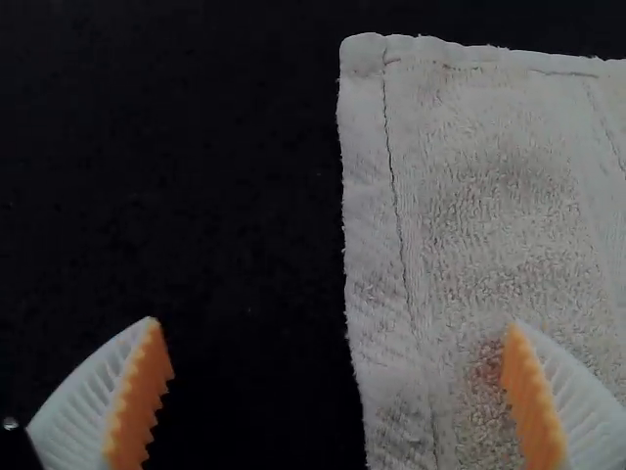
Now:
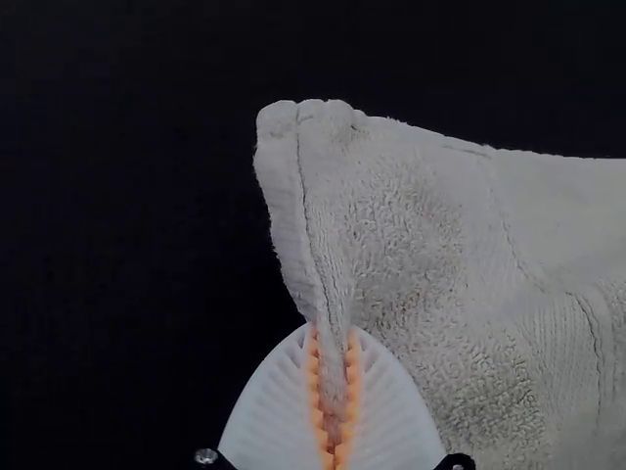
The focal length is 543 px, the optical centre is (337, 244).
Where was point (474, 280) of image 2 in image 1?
out of view
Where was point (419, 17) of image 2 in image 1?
out of view
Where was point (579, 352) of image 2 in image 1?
out of view
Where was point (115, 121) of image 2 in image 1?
[174, 39]
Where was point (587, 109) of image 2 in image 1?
out of view
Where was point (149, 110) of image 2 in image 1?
[221, 27]
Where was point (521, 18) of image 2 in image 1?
out of view
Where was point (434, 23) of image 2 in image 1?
out of view
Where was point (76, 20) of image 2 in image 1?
out of view
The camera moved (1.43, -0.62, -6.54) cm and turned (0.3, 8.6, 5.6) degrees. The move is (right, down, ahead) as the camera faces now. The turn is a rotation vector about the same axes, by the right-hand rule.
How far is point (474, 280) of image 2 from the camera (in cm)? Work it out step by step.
In image 1: out of view, so can't triangulate
Depth ≈ 17.8 cm
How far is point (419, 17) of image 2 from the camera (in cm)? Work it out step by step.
In image 1: out of view, so can't triangulate
Depth ≈ 26.9 cm
